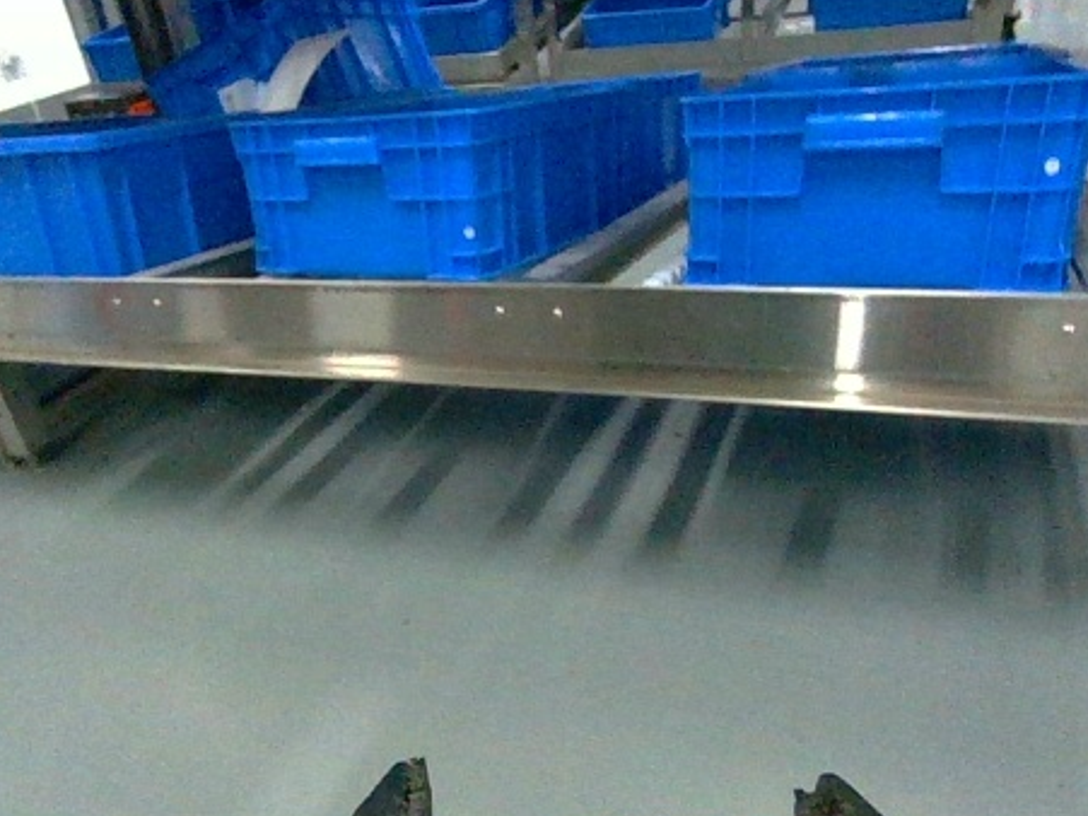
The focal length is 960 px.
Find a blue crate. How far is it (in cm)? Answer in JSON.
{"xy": [925, 170], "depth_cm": 79.5}
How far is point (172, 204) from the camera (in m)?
1.195
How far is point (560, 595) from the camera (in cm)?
116.9
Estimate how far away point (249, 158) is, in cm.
110.1
